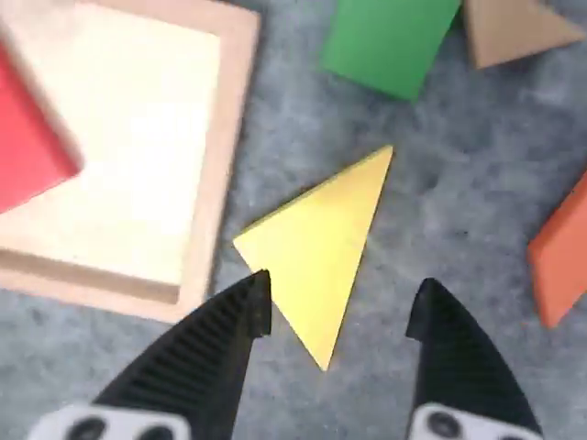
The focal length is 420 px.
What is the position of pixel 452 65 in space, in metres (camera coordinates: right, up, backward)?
(0.057, 0.052, -0.145)

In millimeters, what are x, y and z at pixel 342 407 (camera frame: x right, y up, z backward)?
(25, -90, -195)

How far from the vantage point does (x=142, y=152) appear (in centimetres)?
15.9

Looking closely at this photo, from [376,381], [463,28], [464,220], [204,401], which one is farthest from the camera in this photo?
[376,381]

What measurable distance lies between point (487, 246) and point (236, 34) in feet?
0.406

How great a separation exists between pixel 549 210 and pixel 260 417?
0.513 feet

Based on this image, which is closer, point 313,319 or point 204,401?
point 204,401

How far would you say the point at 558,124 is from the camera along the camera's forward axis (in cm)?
15.0

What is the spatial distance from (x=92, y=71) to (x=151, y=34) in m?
0.026

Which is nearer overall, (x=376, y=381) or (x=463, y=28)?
(x=463, y=28)

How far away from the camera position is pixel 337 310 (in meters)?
0.170

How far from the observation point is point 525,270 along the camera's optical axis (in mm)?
170

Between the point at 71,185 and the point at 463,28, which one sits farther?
the point at 71,185

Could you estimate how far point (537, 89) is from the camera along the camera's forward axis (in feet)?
0.480

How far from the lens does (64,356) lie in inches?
7.74

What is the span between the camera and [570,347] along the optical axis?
181mm

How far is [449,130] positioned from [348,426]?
14.2cm

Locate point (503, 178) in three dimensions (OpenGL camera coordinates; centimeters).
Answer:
(8.1, 1.4, -15.7)

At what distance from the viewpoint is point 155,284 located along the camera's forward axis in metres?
0.176

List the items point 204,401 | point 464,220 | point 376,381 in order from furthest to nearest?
point 376,381 > point 464,220 > point 204,401

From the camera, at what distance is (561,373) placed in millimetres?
186

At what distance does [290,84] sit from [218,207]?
2.06 inches

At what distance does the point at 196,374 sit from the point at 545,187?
0.143m
